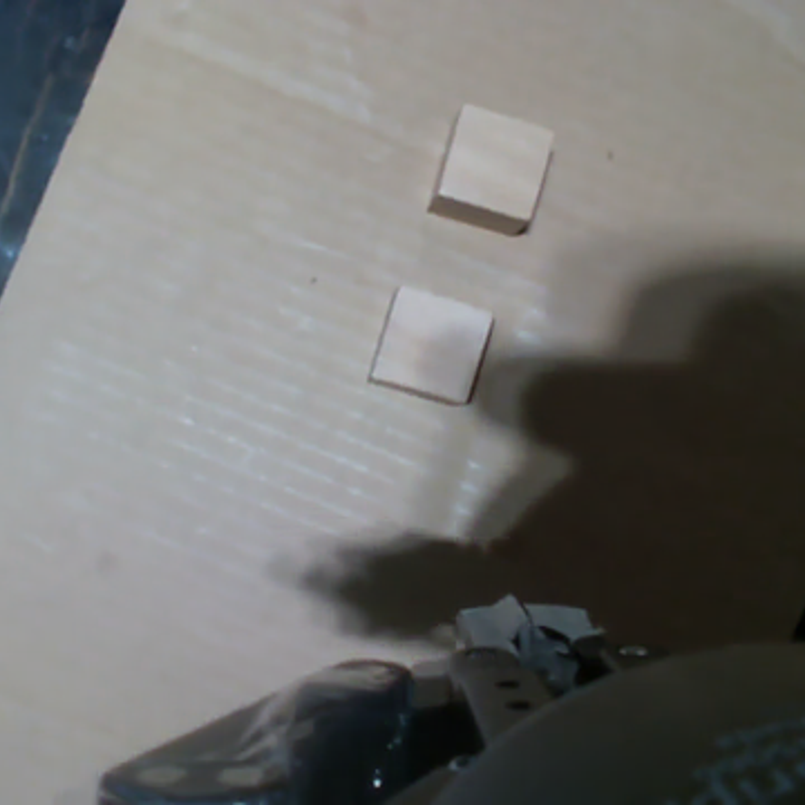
For the small tan block at (497, 153), the width is three centimetres.
